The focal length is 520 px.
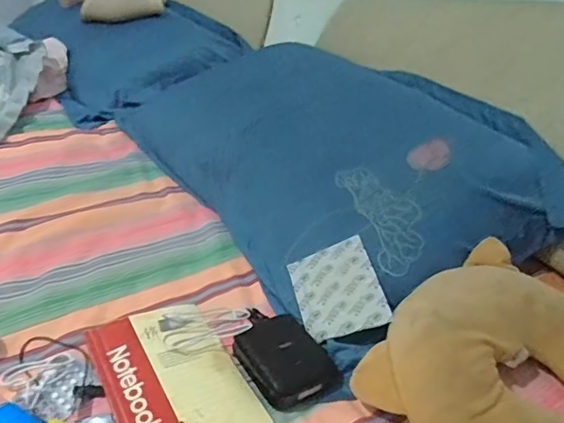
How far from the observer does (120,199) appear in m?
0.83

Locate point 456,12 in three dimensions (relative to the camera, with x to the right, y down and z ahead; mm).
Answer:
(287, -328, 876)

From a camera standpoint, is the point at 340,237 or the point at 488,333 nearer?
the point at 488,333

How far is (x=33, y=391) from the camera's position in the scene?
1.685ft

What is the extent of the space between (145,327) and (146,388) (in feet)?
0.28

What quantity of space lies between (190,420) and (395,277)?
293 millimetres

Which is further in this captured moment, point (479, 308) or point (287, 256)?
point (287, 256)

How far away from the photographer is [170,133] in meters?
0.93

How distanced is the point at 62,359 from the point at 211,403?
172 millimetres

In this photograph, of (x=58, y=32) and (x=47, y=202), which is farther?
(x=58, y=32)

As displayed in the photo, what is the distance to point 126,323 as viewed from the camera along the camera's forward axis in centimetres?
59.5

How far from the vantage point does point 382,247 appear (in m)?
0.66

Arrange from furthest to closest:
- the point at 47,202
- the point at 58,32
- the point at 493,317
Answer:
the point at 58,32 > the point at 47,202 > the point at 493,317

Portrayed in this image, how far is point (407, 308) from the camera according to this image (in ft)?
1.87

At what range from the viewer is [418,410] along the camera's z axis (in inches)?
20.38

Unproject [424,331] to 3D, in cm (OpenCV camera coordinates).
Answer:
(14.7, 12.5, 55.1)

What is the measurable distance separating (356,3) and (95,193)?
2.031 feet

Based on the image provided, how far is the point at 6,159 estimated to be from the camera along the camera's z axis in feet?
2.85

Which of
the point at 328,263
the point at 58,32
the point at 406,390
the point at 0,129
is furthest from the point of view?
the point at 58,32

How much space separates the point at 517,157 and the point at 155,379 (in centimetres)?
55.4

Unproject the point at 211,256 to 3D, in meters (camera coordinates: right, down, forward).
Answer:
(-0.099, 0.063, 0.724)

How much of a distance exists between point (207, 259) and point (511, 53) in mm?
560

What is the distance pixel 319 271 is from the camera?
65.4cm
